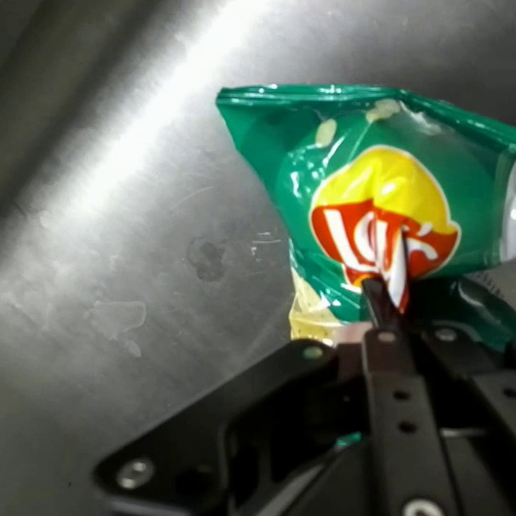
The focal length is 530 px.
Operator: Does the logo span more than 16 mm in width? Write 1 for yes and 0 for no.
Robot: 1
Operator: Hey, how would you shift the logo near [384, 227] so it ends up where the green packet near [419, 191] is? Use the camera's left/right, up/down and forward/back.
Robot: 9 mm to the right, then 9 mm up, then 4 mm back.
